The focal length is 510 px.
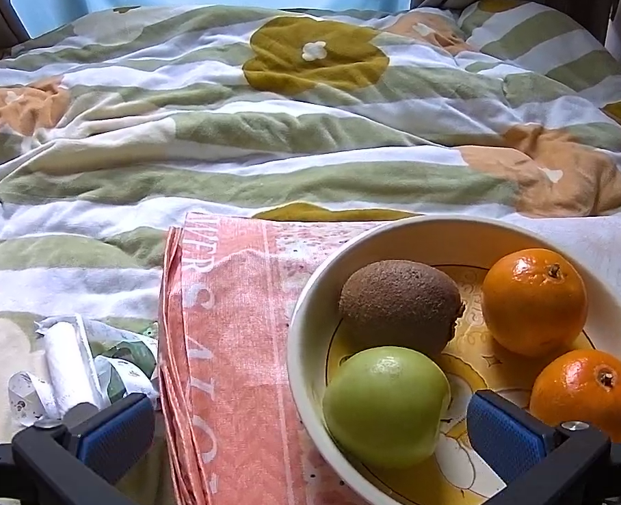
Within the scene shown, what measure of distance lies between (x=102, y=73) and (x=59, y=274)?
19.85 inches

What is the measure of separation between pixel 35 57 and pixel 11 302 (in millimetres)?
772

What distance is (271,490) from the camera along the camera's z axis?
0.225 m

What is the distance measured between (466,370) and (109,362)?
336 mm

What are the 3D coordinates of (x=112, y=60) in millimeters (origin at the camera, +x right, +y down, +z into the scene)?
(-431, -424, 1008)

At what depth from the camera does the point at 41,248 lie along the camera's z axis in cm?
61.9

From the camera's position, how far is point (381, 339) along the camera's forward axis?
0.809ft

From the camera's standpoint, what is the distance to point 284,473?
23.2 centimetres

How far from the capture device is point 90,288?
56.0 centimetres

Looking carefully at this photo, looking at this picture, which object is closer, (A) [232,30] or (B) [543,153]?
(B) [543,153]

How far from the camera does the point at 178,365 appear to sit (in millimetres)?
260

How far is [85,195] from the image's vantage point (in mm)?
716

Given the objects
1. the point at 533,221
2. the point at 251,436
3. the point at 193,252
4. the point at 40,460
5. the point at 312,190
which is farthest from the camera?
the point at 312,190

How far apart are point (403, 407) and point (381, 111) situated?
678 mm

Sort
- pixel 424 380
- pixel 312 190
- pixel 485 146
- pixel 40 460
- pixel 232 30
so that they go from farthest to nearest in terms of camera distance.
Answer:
pixel 232 30
pixel 485 146
pixel 312 190
pixel 424 380
pixel 40 460

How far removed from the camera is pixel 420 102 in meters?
0.798

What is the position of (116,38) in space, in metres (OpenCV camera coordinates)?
(-0.442, -0.494, 1.043)

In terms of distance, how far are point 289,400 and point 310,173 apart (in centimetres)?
48.2

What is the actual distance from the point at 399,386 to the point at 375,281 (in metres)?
0.066

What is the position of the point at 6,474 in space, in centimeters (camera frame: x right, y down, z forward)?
(-6.0, 4.3, 8.1)

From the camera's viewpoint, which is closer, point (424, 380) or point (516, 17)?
point (424, 380)

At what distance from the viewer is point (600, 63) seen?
3.039 ft
